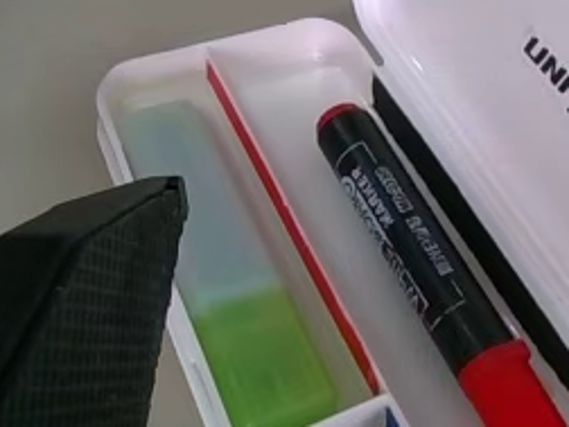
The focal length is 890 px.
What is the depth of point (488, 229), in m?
0.249
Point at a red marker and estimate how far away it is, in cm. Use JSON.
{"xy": [488, 360], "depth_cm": 20.9}
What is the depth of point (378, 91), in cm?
28.4
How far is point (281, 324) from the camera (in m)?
0.217
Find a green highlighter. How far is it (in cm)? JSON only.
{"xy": [267, 369], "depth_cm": 20.8}
